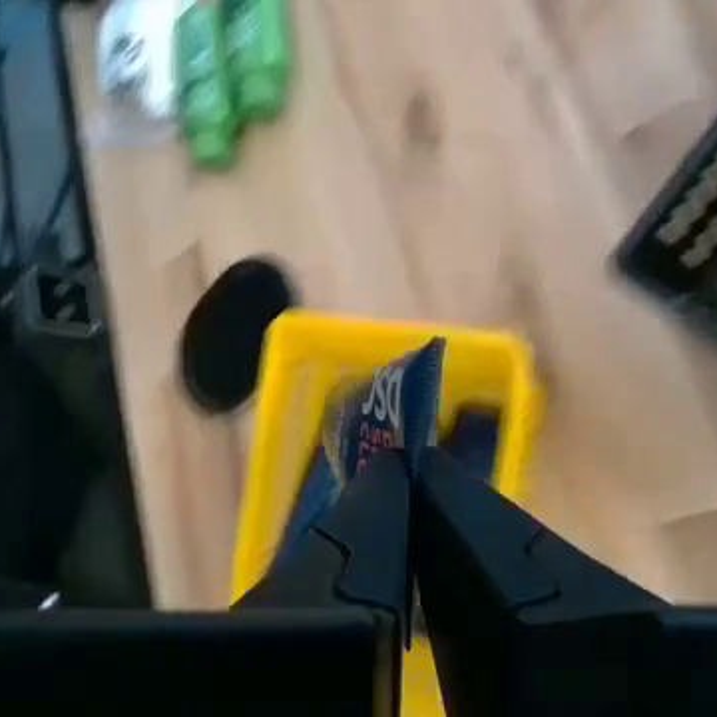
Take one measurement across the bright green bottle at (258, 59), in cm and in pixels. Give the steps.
Actual size ≈ 3.4 cm
Endpoints: (229, 61), (290, 57)
Size in the image = sqrt((290 - 229)^2 + (61 - 57)^2) = 61 px
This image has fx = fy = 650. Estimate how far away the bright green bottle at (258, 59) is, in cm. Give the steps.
Depth = focal length * actual size / size in the image = 650 * 3.4 / 61 = 36.2 cm
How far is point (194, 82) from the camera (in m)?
0.370
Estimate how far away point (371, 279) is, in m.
0.315
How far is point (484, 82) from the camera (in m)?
0.289
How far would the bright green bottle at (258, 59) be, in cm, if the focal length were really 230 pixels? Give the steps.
Depth = focal length * actual size / size in the image = 230 * 3.4 / 61 = 12.8 cm
